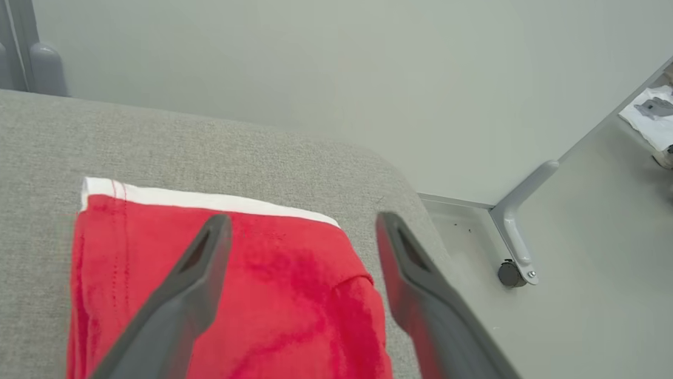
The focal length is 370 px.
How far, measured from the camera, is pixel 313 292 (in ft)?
0.664

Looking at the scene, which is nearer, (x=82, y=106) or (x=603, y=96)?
(x=82, y=106)

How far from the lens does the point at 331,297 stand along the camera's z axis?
0.669 ft

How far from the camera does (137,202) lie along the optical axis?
0.181 m

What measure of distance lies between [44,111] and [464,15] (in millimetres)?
561

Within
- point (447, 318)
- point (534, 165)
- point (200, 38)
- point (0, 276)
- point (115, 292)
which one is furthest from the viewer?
point (534, 165)

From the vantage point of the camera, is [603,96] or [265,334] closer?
[265,334]

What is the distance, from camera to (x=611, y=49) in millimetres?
670

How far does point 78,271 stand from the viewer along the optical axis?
0.455 feet

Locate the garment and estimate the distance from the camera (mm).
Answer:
[291,330], 181 mm

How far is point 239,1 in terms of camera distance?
480mm

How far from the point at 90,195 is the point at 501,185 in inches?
35.03

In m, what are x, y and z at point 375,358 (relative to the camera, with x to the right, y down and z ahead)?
(0.019, 0.084, 0.184)

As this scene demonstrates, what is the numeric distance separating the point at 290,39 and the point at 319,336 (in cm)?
46.6

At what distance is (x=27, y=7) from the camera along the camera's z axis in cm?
41.4

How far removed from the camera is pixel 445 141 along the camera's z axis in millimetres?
764

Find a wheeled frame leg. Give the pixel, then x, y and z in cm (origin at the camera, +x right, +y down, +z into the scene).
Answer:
(510, 227), at (40.8, 9.1, 91.4)

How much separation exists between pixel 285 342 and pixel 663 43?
32.53 inches

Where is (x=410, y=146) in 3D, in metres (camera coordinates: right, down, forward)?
(0.145, -0.086, 0.756)
